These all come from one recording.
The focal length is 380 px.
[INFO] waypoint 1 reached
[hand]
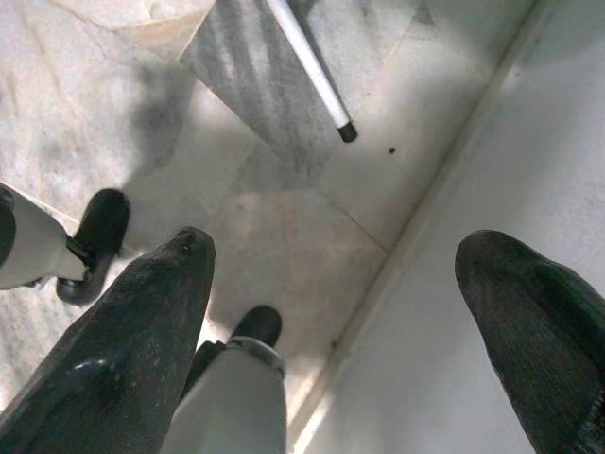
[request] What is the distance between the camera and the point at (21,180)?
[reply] 63.6 centimeters
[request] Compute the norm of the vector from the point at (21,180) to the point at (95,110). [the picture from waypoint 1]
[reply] 16.9 centimeters
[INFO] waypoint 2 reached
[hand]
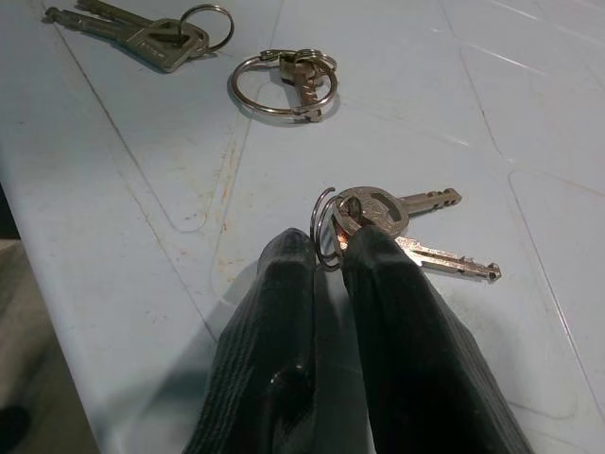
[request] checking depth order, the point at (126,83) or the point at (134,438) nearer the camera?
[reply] the point at (134,438)
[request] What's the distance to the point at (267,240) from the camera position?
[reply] 11.3 centimeters
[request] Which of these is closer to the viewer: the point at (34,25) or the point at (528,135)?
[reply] the point at (34,25)
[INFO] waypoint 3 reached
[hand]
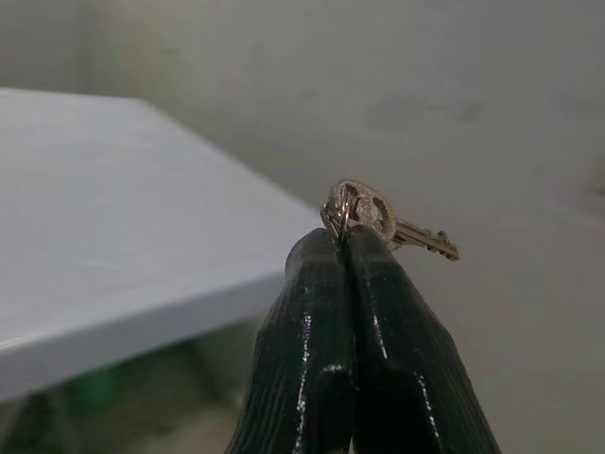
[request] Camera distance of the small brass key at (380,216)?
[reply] 11.3 centimeters
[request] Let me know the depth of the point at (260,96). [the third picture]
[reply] 81.5 centimeters
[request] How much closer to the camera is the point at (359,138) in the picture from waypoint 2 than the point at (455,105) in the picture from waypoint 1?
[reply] 51.2 centimeters
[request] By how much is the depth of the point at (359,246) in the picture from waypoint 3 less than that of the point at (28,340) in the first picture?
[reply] 54.9 centimeters
